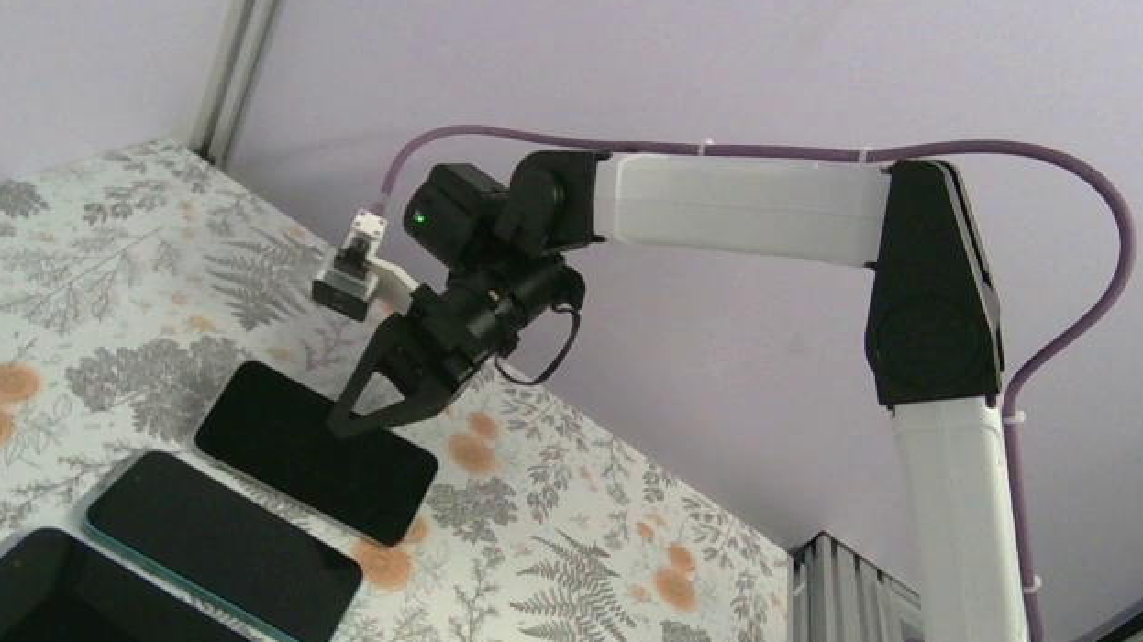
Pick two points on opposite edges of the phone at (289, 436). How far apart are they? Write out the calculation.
Physical span ≈ 14.8 cm
Edges: (217, 400), (419, 503)
Span in pixels = √((419 - 217)² + (503 - 400)²) = 227 px
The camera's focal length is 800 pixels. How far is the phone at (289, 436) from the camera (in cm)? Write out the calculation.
Distance from the camera = focal length · physical span / span in pixels = 800 · 14.8 / 227 = 52.2 cm
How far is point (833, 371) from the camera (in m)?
0.74
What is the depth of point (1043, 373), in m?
0.70
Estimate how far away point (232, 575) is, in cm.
43.4
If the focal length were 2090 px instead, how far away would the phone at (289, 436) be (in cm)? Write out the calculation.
Distance from the camera = focal length · physical span / span in pixels = 2090 · 14.8 / 227 = 136.3 cm
